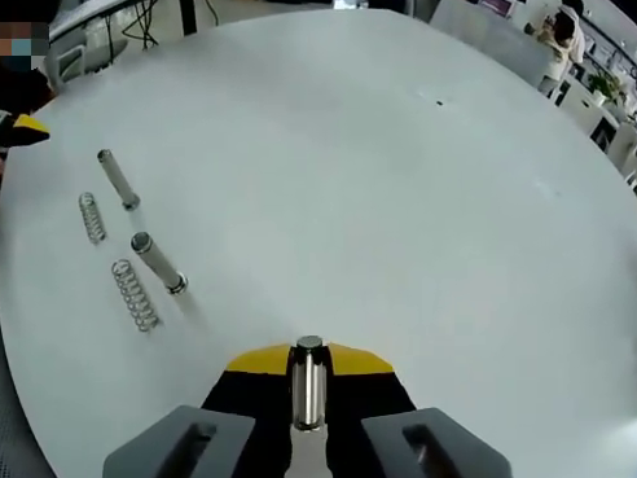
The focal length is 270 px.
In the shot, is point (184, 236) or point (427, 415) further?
point (184, 236)

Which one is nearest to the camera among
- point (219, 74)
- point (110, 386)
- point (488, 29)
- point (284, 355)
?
point (284, 355)

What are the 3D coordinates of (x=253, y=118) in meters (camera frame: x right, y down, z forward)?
(-0.068, -0.128, 0.266)

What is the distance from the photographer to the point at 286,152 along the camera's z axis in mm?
243

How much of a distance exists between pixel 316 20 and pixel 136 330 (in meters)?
0.716

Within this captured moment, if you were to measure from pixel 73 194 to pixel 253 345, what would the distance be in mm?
232

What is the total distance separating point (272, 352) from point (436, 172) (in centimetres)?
23.7

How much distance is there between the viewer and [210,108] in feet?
0.889

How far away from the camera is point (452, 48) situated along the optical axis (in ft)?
1.880

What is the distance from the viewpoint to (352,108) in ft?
0.975

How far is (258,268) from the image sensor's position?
0.595 feet

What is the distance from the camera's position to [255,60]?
351 millimetres

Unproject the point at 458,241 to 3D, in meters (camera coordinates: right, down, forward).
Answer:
(0.120, 0.003, 0.214)

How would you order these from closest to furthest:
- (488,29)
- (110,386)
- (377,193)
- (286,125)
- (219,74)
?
(110,386) → (377,193) → (286,125) → (219,74) → (488,29)

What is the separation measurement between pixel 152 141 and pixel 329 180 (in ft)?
0.620

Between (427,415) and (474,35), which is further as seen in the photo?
(474,35)

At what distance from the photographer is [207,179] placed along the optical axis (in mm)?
216

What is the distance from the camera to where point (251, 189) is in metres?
0.216

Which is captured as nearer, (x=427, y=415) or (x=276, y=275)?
(x=427, y=415)

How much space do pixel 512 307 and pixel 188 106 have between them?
393 mm

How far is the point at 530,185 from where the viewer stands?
0.278 meters

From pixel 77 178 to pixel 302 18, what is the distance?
24.21 inches

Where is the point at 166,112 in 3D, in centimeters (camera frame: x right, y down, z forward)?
(-17.8, -14.9, 26.3)
